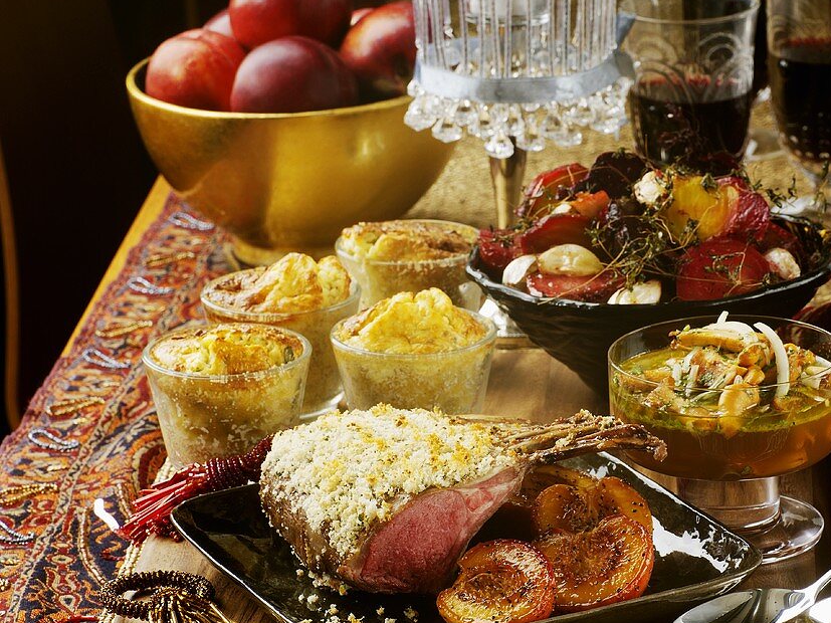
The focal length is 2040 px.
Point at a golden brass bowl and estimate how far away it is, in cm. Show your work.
Pixel: (288, 168)
Edges: (150, 153), (434, 179)
Span in pixels = √((434 − 150)² + (179 − 153)²) = 285 px
Physical span ≈ 19.4 cm
Distance = focal length × physical span ÷ span in pixels = 2040 × 19.4 ÷ 285 = 138.9 cm
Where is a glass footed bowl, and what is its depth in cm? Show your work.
Pixel: (737, 432)
Edges: (612, 344), (822, 518)
Span in pixels = √((822 − 612)² + (518 − 344)²) = 273 px
Physical span ≈ 13.7 cm
Distance = focal length × physical span ÷ span in pixels = 2040 × 13.7 ÷ 273 = 102.4 cm
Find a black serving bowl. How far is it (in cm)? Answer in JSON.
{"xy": [607, 321], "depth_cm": 112.4}
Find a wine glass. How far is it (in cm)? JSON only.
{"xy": [819, 67], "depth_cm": 143.5}
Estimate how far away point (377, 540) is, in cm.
95.6
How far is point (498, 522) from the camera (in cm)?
102.6
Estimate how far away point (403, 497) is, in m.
0.964
